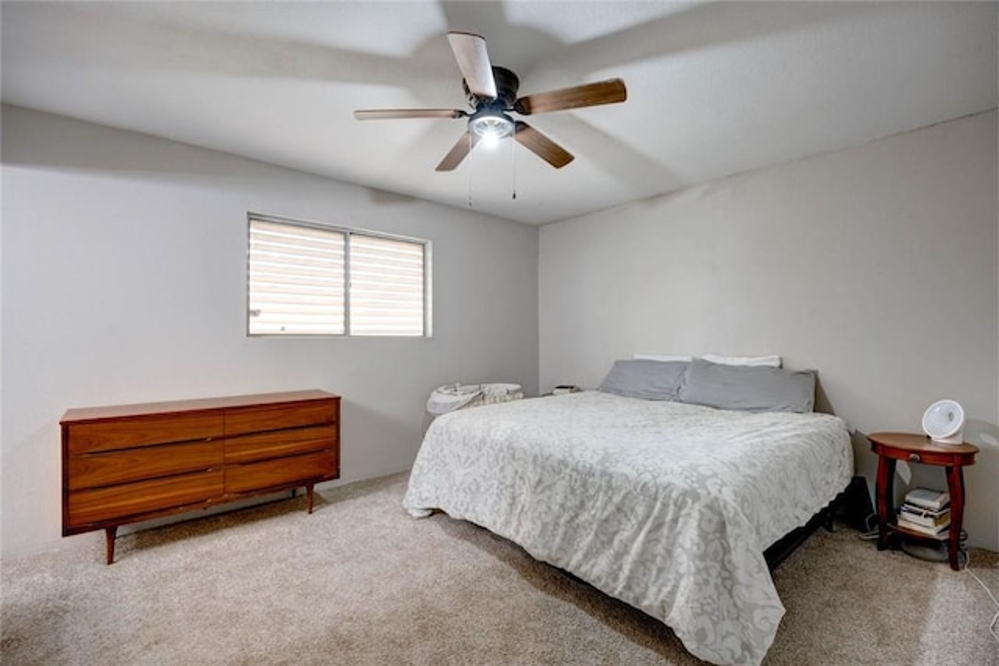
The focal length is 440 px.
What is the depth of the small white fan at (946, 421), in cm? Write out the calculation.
Endpoints: (943, 399), (943, 444)
Real size ≈ 23.3 cm
Apparent size = 444 − 399 = 45 px
Distance from the camera = focal length × real size ÷ apparent size = 440 × 23.3 ÷ 45 = 227.8 cm
